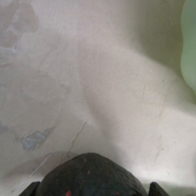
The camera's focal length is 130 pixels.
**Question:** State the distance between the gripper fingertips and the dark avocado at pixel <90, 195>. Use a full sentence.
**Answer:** Distance from the claw tips to the dark avocado at pixel <90, 195> is estimated at 24 mm.

